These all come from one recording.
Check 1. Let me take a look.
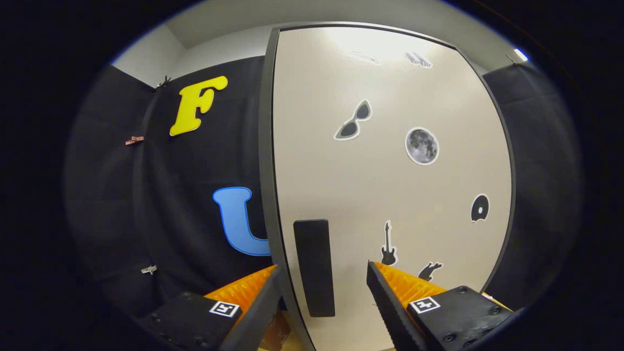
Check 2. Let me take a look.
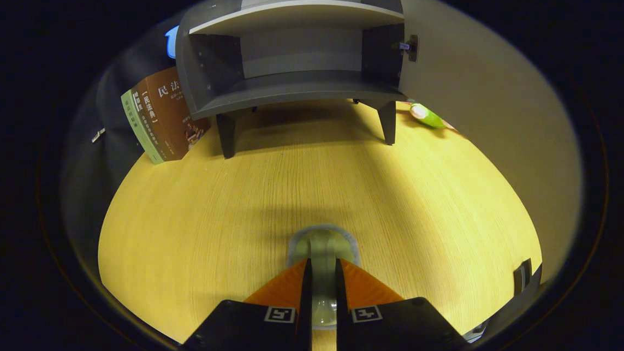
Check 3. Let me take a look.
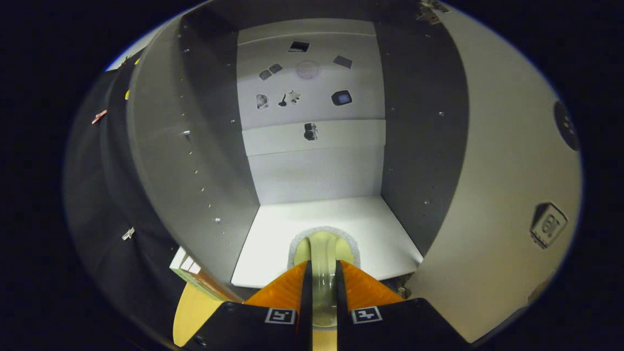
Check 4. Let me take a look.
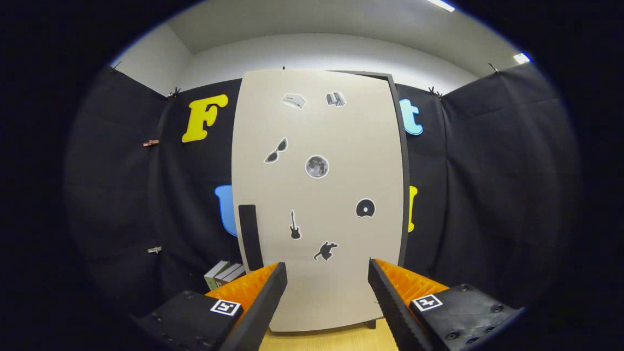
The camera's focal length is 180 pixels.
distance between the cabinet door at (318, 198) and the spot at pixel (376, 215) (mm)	131
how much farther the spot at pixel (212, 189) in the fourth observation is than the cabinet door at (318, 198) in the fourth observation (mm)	449
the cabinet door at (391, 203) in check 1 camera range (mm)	162
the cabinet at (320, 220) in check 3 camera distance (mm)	391
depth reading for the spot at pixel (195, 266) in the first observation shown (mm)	542
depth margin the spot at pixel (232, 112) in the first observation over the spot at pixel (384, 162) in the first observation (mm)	479
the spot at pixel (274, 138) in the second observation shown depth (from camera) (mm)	395
